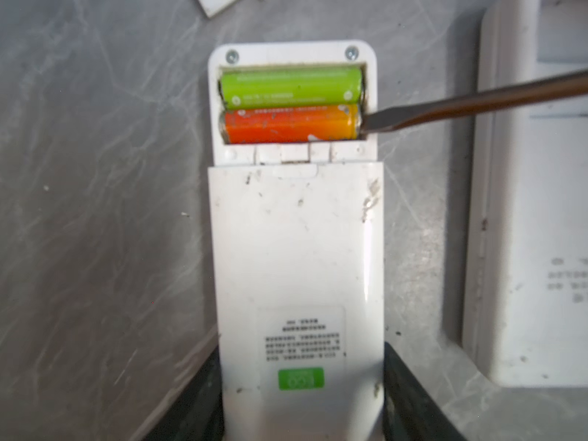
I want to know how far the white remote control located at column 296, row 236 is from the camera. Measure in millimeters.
It's roughly 75 millimeters from the lens.

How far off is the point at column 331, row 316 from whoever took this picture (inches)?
Maybe 3.1 inches.

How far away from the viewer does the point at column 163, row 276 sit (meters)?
Roughly 0.099 meters from the viewpoint.

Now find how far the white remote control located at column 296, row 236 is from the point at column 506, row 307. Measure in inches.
I'd say 2.8 inches.

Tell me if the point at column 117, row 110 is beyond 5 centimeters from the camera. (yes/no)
Yes

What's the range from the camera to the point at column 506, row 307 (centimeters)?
Maybe 7.8 centimeters.

